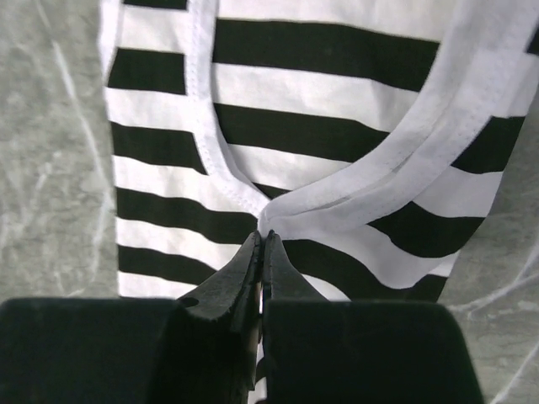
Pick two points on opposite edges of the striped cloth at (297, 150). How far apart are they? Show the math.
Physical span ≈ 19.3 cm
Edges: (114, 150), (511, 150)
Span in the image = 511 − 114 = 397 px
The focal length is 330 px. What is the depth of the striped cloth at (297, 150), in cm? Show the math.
Distance = focal length × physical span / span in the image = 330 × 19.3 / 397 = 16.0 cm
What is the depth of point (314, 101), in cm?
14.8
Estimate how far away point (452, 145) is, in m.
0.130
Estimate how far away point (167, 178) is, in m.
0.185
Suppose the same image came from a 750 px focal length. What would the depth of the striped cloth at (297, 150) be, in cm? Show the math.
Distance = focal length × physical span / span in the image = 750 × 19.3 / 397 = 36.5 cm
